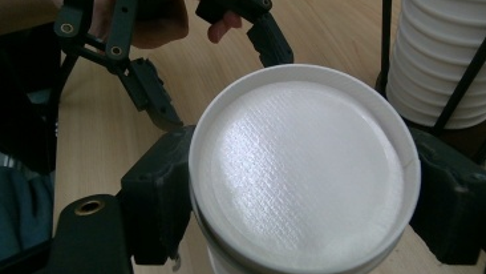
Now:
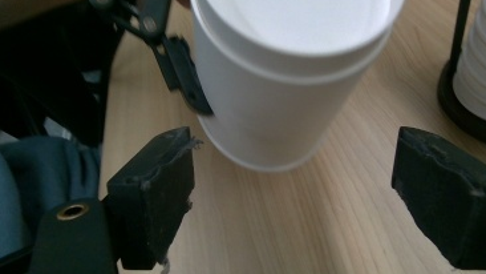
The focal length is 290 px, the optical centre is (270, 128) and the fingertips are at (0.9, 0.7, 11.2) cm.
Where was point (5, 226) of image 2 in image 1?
out of view
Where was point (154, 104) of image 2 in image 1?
[109, 126]
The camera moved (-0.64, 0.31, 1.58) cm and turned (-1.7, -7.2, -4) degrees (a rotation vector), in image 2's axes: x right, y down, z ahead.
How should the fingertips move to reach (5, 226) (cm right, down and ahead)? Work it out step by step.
Same point in image 1: out of view, so can't triangulate
Depth by eye ≈ 20.0 cm
Right of the camera = (x − centre x) × depth ÷ focal length = (5 − 270) × 20.0 ÷ 290 = -18.3 cm
Down from the camera = (y − centre y) × depth ÷ focal length = (226 − 128) × 20.0 ÷ 290 = 6.8 cm
From the fingertips = (right, down, depth) − fingertips = (-18.3, 6.8, 20.0) − (0.9, 0.7, 11.2) = (-19.2, 6.1, 8.8) cm
Between the fingers? no
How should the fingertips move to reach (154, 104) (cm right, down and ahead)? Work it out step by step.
Same point in image 1: (109, 126)
Lens distortion: small
With the camera's turn undone = (109, 126) rotated by (1.7, 7.2, 4) degrees = (154, 108)
Shift in y = 108 − 104 = 4 px, too small to triangulate
Depth by eye ≈ 32.4 cm
Right of the camera = (x − centre x) × depth ÷ focal length = (154 − 270) × 32.4 ÷ 290 = -13.0 cm
Down from the camera = (y − centre y) × depth ÷ focal length = (104 − 128) × 32.4 ÷ 290 = -2.7 cm
From the fingertips = (right, down, depth) − fingertips = (-13.0, -2.7, 32.4) − (0.9, 0.7, 11.2) = (-13.9, -3.4, 21.2) cm
Between the fingers? no
